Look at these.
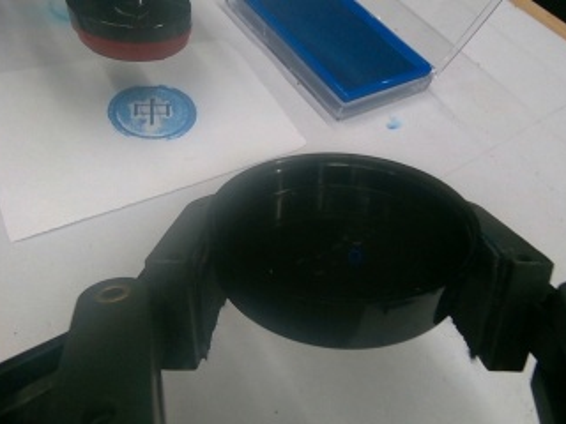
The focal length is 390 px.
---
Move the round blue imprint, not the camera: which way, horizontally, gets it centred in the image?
Right.
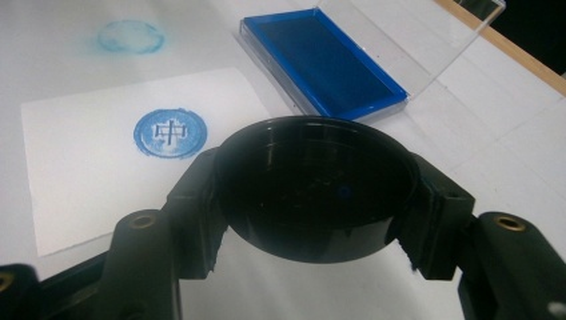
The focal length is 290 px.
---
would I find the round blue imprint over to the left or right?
Left.
